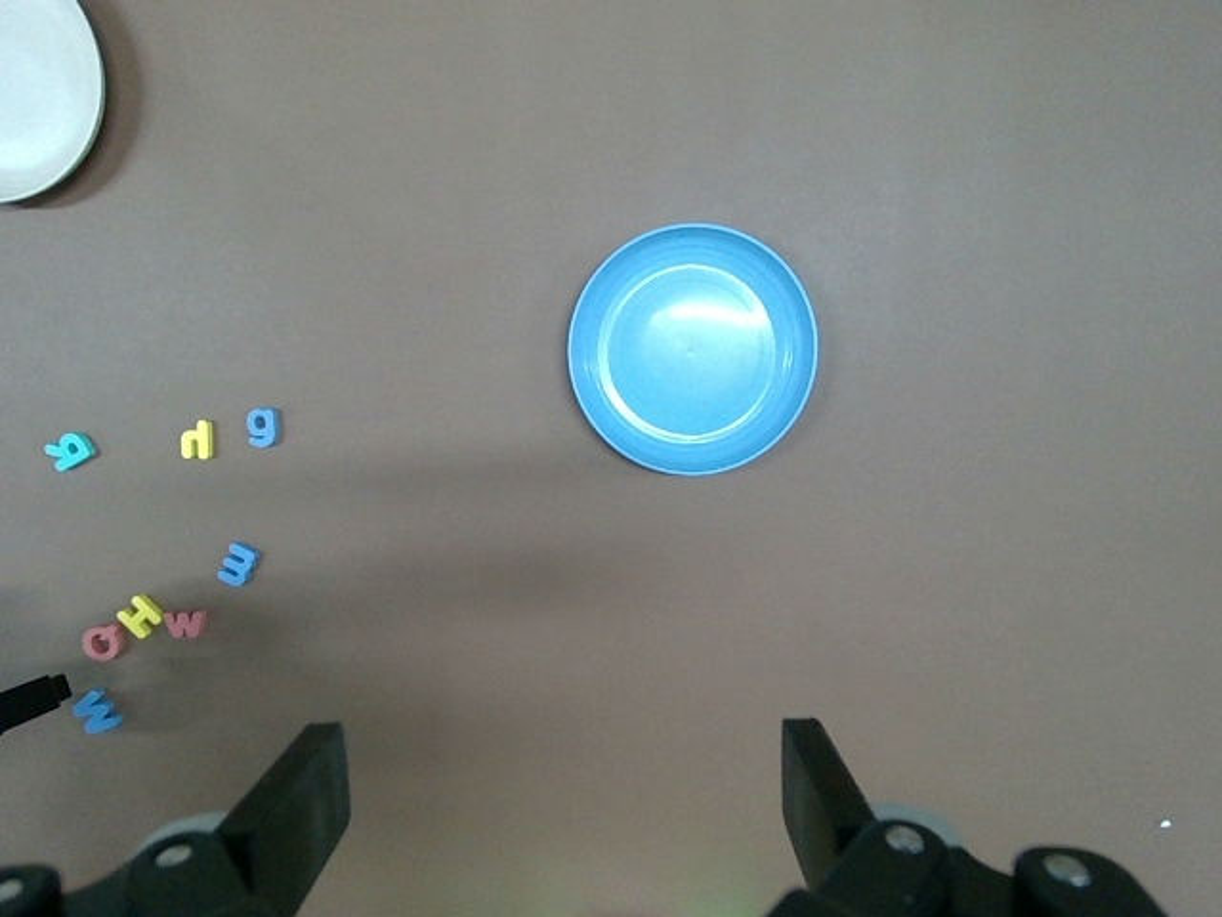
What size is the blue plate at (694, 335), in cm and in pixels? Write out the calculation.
Actual size: about 19.8 cm
Edges: (693, 224), (693, 474)
Apparent size = 474 - 224 = 250 px
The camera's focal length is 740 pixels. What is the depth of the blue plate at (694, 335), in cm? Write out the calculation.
Distance from the camera = focal length * actual size / apparent size = 740 * 19.8 / 250 = 58.6 cm
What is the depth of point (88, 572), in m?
0.656
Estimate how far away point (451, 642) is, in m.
0.653
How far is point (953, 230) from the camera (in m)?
0.586
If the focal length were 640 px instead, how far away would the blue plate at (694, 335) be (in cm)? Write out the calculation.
Distance from the camera = focal length * actual size / apparent size = 640 * 19.8 / 250 = 50.7 cm
